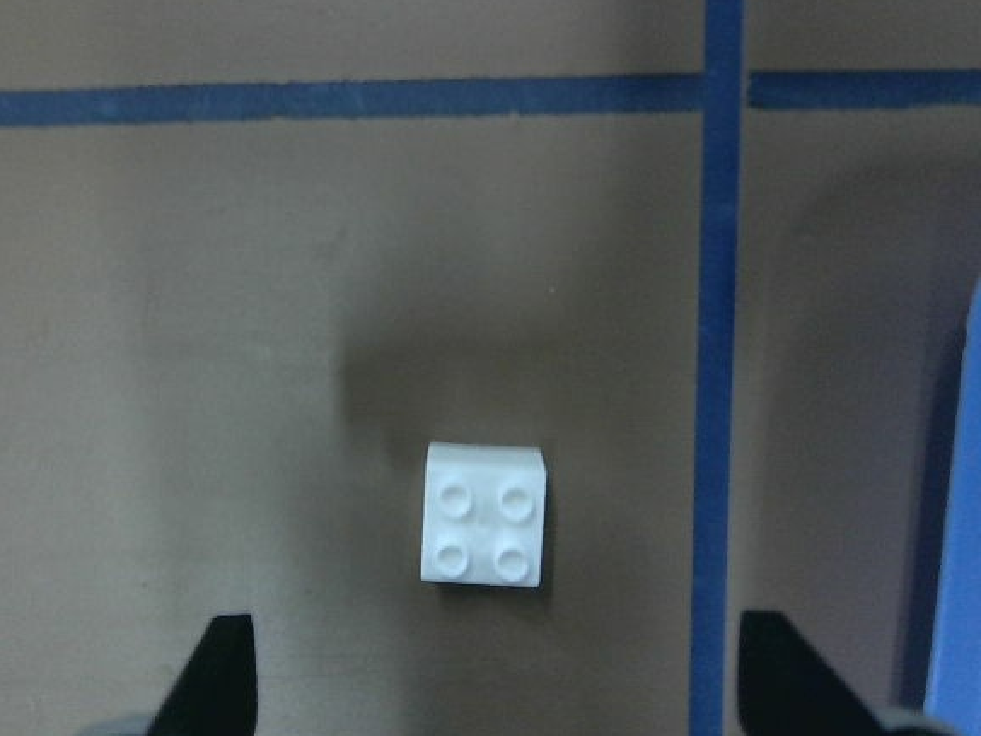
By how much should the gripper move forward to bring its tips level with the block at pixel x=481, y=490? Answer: about 2.1 inches
